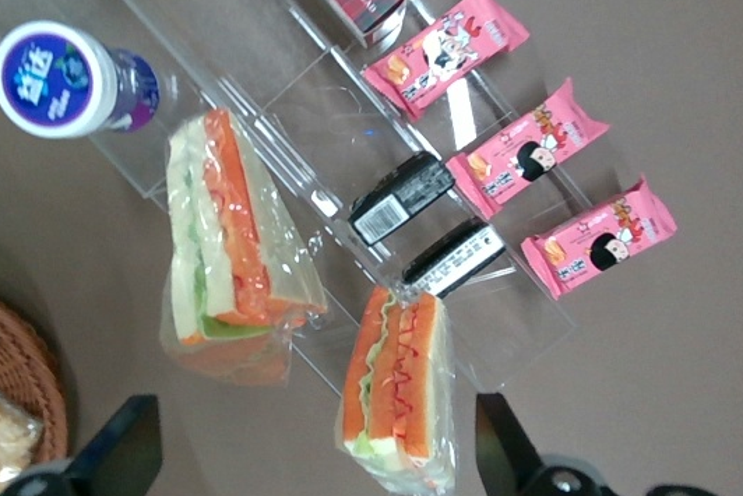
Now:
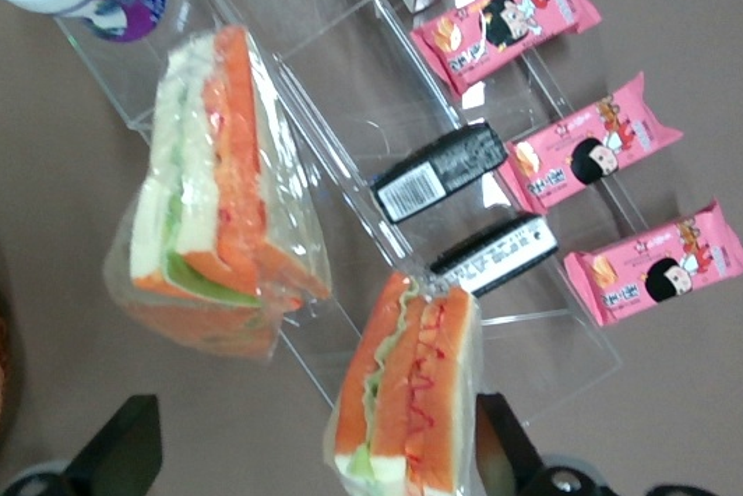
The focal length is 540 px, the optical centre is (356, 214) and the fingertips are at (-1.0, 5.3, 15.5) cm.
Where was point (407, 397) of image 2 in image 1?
[392, 390]
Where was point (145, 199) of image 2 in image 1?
[176, 274]
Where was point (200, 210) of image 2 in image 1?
[219, 278]
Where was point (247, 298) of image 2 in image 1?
[262, 328]
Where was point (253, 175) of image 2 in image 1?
[254, 244]
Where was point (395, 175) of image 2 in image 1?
[366, 207]
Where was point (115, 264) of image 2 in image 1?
[165, 330]
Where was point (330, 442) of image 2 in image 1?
[339, 432]
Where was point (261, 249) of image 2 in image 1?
[269, 302]
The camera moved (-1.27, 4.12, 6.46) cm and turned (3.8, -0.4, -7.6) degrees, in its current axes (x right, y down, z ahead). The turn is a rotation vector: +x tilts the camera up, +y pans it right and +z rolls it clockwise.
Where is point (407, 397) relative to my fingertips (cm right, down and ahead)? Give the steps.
In image 1: (392, 390)
Lens distortion: small
Without the rotation = (392, 390) rotated by (-3.8, 0.4, 7.6) degrees = (370, 434)
Shift in x = 370 - 407 = -37 px
Pixels from centre = 370 - 356 = 14 px
Depth = (focal length * move right - pixels from centre * move ahead) / shift = (540 * (-1.27) - 14 * 6.46) / (-37) = (-685.8 - 90.44) / (-37) = -776.24 / (-37) = 21.0 cm
Right of the camera = (x - centre x) * depth / focal length = (407 - 356) * 21.0 / 540 = 2.0 cm
Down from the camera = (y - centre y) * depth / focal length = (397 - 214) * 21.0 / 540 = 7.1 cm
From the fingertips = (right, down, depth) - fingertips = (2.0, 7.1, 21.0) - (-1.0, 5.3, 15.5) = (3.0, 1.8, 5.5) cm
Would closing now pinch that exact spot? no
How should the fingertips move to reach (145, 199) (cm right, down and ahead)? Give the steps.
In image 1: (176, 274)
Lens distortion: small
Without the rotation = (176, 274) rotated by (-3.8, 0.4, 7.6) degrees = (170, 286)
Shift in y = 286 - 199 = 87 px
Pixels from centre = 286 - 214 = 72 px
Depth = (focal length * move down - pixels from centre * move ahead) / shift = (540 * 4.12 - 72 * 6.46) / 87 = (2224.8 - 465.12) / 87 = 1759.68 / 87 = 20.2 cm
Right of the camera = (x - centre x) * depth / focal length = (145 - 356) * 20.2 / 540 = -7.9 cm
Down from the camera = (y - centre y) * depth / focal length = (199 - 214) * 20.2 / 540 = -0.6 cm
From the fingertips = (right, down, depth) - fingertips = (-7.9, -0.6, 20.2) - (-1.0, 5.3, 15.5) = (-6.9, -5.9, 4.7) cm
Would closing now pinch that exact spot? no
